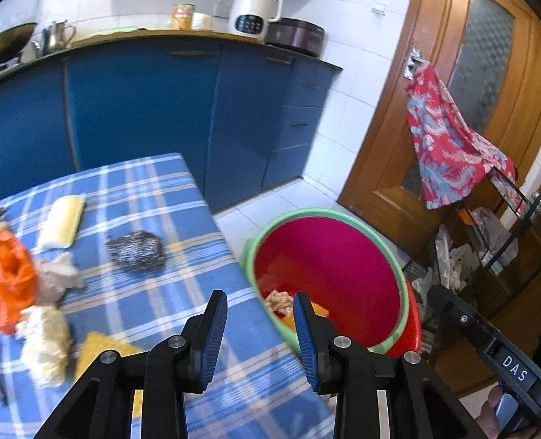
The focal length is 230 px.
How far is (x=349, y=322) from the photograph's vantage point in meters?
0.425

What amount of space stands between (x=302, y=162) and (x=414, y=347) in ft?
4.199

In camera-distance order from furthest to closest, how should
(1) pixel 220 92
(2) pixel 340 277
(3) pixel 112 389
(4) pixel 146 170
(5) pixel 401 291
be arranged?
1. (1) pixel 220 92
2. (2) pixel 340 277
3. (4) pixel 146 170
4. (5) pixel 401 291
5. (3) pixel 112 389

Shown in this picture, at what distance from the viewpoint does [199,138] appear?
760 mm

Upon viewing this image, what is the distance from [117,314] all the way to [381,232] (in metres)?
1.367

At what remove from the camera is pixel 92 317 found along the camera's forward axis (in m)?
0.160

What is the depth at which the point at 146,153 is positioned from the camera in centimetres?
63.2

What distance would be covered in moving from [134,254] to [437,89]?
3.799 ft

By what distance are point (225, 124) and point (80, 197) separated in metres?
0.656

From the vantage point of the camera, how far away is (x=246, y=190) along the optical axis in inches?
46.18

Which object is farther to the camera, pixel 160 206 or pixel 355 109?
pixel 355 109

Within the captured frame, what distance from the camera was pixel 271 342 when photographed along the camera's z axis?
0.633 feet

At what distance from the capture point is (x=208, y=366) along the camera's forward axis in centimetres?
7.1

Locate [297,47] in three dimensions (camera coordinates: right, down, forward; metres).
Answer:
(0.148, -0.893, 0.971)

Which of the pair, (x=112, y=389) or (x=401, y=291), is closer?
(x=112, y=389)

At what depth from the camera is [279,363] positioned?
17.9 cm

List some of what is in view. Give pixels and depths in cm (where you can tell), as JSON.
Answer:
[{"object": "pale yellow sponge", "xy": [62, 222], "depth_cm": 20.8}, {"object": "orange plastic bag", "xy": [7, 277]}, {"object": "red floral cloth", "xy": [446, 144], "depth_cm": 70.0}, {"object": "blue plaid table", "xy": [161, 189], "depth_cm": 32.2}, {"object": "steel scrubber", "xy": [138, 250], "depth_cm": 19.4}, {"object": "yellow cloth", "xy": [100, 349]}]

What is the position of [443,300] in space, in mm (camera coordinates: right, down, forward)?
(127, 56, 129)
